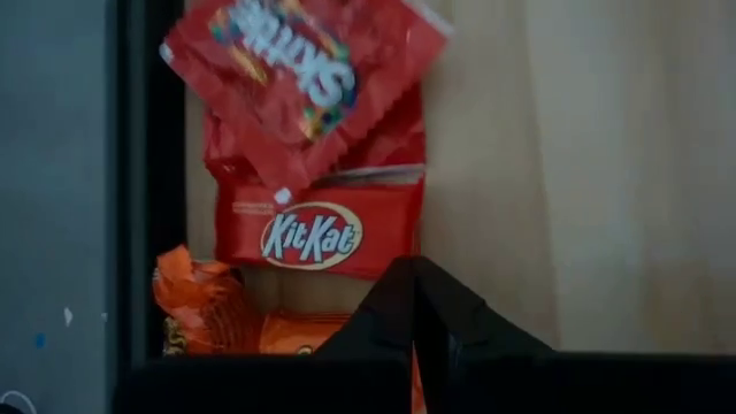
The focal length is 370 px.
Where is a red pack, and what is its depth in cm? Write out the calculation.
Pixel: (340, 234)
Opposite edges: (318, 189), (319, 269)
Apparent size = √((319 − 318)² + (269 − 189)²) = 80 px
Real size ≈ 2.6 cm
Depth = focal length × real size / apparent size = 370 × 2.6 / 80 = 12.0 cm
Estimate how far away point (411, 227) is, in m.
0.114
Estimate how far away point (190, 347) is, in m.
0.113
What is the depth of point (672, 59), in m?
0.103
